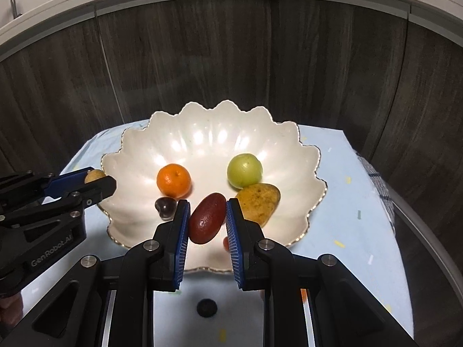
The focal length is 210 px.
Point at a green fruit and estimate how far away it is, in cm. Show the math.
Pixel: (244, 171)
Endpoints: (227, 176), (261, 164)
Apparent size = sqrt((261 - 227)^2 + (176 - 164)^2) = 36 px
True size ≈ 4.7 cm
Distance from the camera = focal length * true size / apparent size = 210 * 4.7 / 36 = 27.4 cm
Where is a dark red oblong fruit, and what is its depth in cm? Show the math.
Pixel: (207, 219)
Endpoints: (193, 211), (221, 225)
Apparent size = sqrt((221 - 193)^2 + (225 - 211)^2) = 31 px
True size ≈ 1.7 cm
Distance from the camera = focal length * true size / apparent size = 210 * 1.7 / 31 = 11.5 cm
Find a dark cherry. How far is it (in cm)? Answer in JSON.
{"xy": [165, 205], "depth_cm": 24.7}
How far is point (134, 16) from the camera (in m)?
0.37
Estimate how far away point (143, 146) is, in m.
0.32
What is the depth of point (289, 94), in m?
0.54
